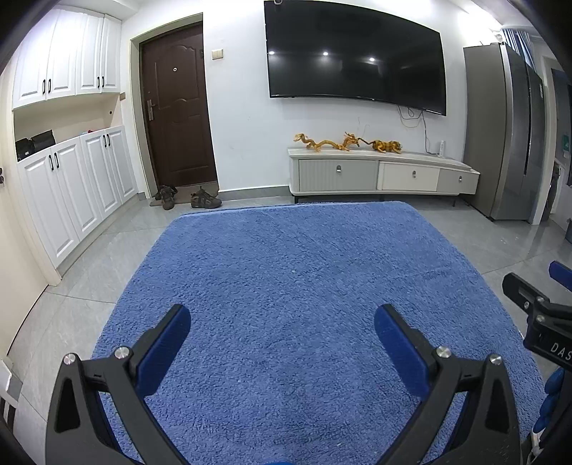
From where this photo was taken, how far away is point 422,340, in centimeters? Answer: 7.0 cm.
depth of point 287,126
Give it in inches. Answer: 59.6 in.
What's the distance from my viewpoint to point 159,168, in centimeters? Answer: 222.5 cm.
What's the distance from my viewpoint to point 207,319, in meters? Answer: 0.247 m.
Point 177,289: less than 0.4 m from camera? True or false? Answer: True.
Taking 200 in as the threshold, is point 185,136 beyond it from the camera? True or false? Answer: False.
